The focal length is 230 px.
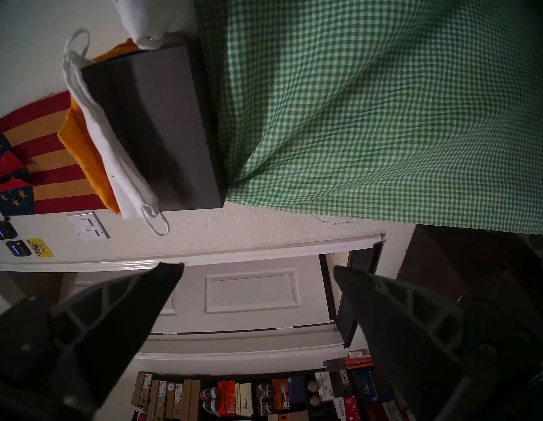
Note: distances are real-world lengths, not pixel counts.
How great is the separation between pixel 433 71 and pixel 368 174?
0.402 ft

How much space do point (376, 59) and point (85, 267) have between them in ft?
3.49

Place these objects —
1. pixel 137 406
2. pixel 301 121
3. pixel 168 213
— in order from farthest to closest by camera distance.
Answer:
1. pixel 137 406
2. pixel 168 213
3. pixel 301 121

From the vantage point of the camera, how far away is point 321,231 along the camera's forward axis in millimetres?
761

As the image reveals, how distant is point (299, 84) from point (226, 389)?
178.3 cm

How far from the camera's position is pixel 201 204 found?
0.820 ft

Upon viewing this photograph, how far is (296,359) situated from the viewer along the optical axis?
1.36 metres

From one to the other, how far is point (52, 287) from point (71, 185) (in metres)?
1.26

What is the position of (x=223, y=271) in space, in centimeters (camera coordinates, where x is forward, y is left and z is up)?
(154.9, 31.7, -41.4)

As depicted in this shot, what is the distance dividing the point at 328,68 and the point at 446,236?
736 mm

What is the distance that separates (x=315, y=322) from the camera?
1.36m

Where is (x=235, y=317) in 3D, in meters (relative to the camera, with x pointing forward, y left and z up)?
(1.410, 0.218, -0.672)

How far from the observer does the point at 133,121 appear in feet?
0.63

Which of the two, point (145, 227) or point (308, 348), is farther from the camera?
point (308, 348)

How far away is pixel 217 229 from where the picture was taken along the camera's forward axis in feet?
2.40

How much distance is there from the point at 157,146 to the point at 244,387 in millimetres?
1714

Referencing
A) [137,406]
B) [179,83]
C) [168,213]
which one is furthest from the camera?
[137,406]

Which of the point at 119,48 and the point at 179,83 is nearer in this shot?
the point at 179,83

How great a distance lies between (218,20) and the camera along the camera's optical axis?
17.1 centimetres

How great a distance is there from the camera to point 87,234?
0.70 m

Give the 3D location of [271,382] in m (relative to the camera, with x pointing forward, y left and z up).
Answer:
(1.438, -0.014, -1.146)

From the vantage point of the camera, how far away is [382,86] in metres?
0.21

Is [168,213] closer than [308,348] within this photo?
Yes
